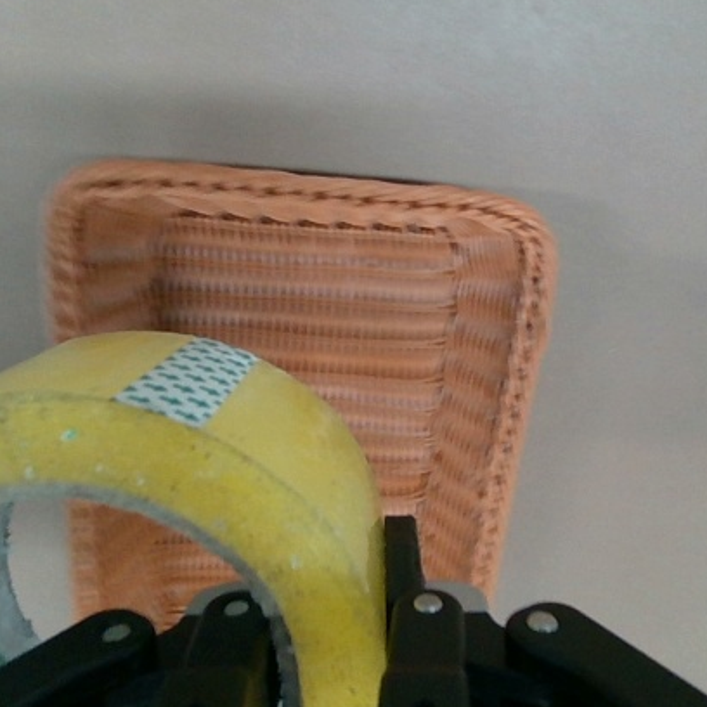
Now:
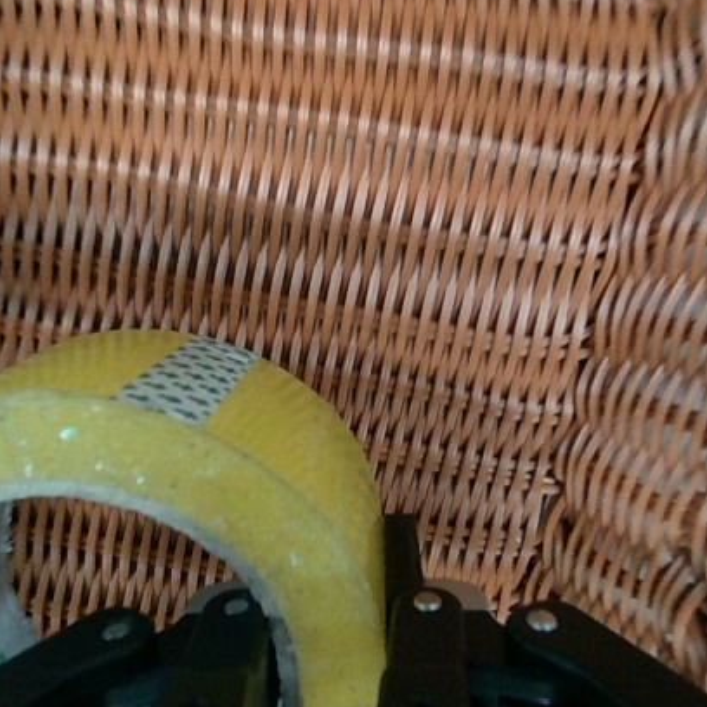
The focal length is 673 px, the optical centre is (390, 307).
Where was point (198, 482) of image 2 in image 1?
moved
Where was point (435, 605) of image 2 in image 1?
on the gripper
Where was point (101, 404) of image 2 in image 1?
moved
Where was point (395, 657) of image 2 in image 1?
on the gripper
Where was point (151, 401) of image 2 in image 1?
moved
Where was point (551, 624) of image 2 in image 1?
on the gripper
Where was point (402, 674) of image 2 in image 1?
on the gripper
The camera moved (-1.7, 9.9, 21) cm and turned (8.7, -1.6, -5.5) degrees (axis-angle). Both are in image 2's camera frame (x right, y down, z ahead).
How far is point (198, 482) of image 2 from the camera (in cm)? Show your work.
Same point in image 1: it moved, so can't triangulate
Depth ≈ 10.9 cm
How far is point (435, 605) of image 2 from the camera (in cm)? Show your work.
Same point in image 1: it moves with the camera, so can't triangulate
Depth ≈ 11.6 cm
